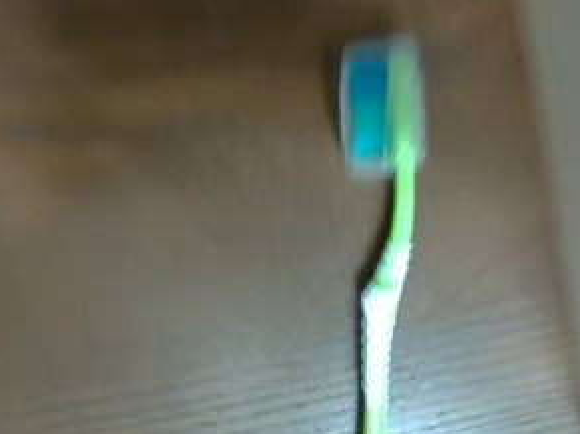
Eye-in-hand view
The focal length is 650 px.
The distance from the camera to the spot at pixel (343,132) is 18.7cm.
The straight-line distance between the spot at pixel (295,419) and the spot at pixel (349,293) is 4.3cm.
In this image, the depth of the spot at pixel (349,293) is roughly 19.6cm.
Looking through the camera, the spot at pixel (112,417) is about 19.8cm away.
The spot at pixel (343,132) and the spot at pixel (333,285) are 4.6cm apart.
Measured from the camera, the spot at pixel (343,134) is 18.9cm away.
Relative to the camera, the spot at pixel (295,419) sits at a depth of 19.9cm.
